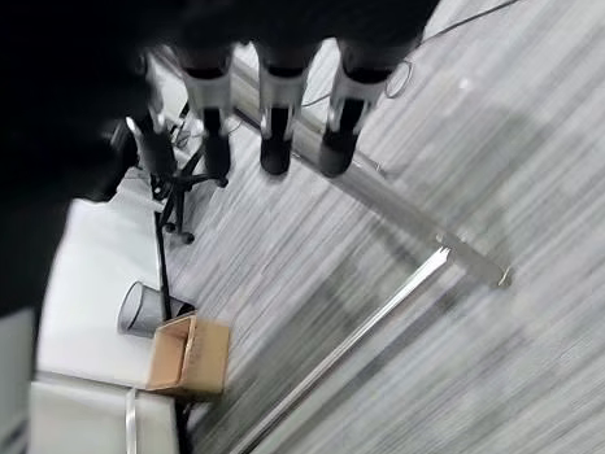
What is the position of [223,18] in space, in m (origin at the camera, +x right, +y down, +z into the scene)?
(-0.013, -0.035, 0.071)

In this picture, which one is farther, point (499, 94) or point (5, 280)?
point (499, 94)

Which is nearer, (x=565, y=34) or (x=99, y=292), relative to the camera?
(x=565, y=34)

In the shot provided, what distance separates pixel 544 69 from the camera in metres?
0.972

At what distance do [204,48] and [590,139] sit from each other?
3.117 ft

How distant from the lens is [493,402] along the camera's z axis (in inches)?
30.71

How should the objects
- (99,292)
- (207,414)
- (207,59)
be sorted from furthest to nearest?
1. (99,292)
2. (207,414)
3. (207,59)

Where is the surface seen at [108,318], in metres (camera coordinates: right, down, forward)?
(-0.785, 0.371, 1.553)

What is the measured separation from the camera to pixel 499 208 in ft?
3.005

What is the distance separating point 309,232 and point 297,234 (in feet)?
0.190

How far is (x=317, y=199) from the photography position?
1.385 meters

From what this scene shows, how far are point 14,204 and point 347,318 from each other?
1.091 meters

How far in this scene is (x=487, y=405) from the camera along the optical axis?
0.787 m

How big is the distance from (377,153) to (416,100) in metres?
0.165

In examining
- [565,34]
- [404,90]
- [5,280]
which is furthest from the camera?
[404,90]

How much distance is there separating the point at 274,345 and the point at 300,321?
124mm

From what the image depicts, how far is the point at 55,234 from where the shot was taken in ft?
0.203

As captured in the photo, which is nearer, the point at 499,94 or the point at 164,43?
the point at 164,43

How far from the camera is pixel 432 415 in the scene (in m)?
0.842

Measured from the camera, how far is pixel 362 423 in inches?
36.95

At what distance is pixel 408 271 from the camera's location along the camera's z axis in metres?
1.025

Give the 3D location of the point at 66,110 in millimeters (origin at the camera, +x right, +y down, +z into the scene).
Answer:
(-32, -16, 53)

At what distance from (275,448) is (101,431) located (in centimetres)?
55.4
